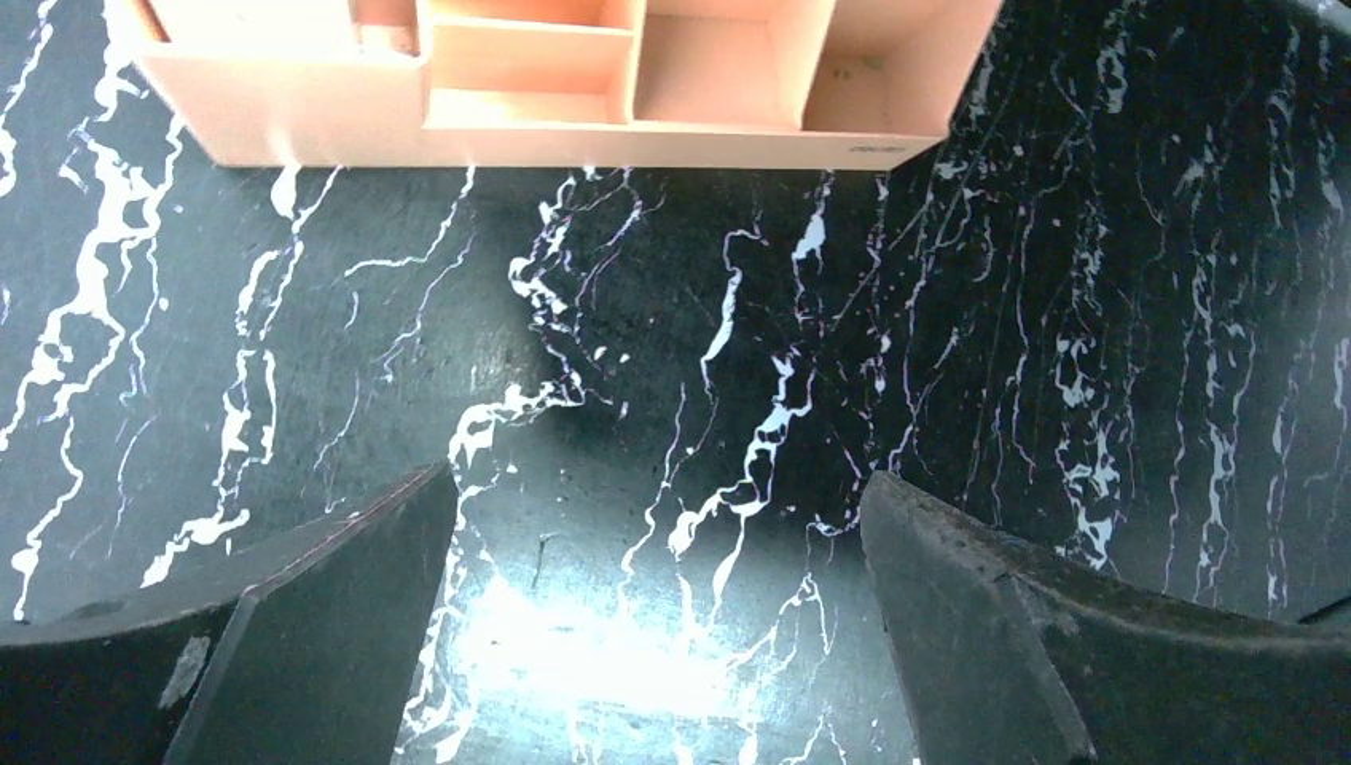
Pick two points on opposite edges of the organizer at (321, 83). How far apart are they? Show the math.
Physical size ~ 32.3 cm
Edge pixels: (153, 85), (963, 85)
Size in the image = 963 - 153 = 810 px
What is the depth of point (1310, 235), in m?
0.48
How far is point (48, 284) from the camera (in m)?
0.25
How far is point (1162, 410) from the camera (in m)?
0.43
